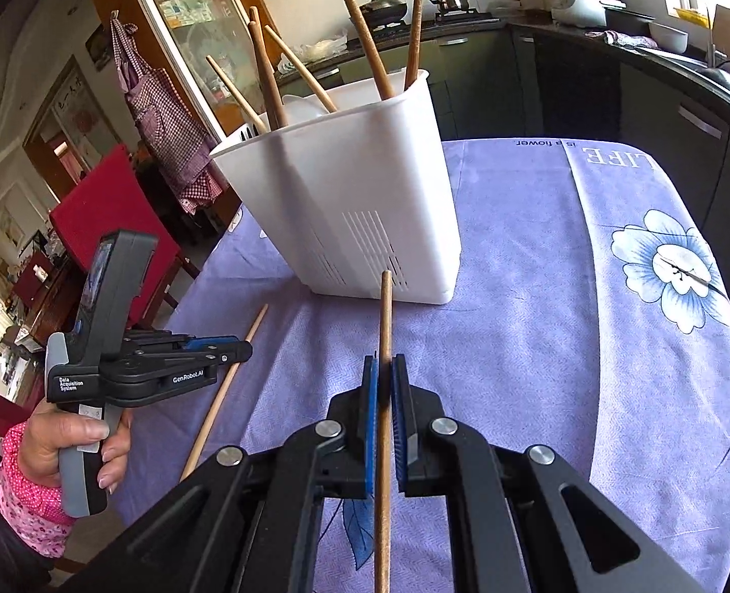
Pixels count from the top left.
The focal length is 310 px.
Measured from the camera, the farther of pixel (180, 458) and the white utensil holder at pixel (351, 194) is pixel (180, 458).
Between pixel (605, 352) and pixel (199, 135), the one that lies farther from the camera is pixel (199, 135).
The z-distance from the camera to pixel (302, 353) is 0.255 m.
Looking at pixel (571, 473) and pixel (238, 406), what sits nearer the lens is pixel (571, 473).
The straight-line distance between the white utensil holder at pixel (351, 194) and pixel (238, 406) is 0.195 m.
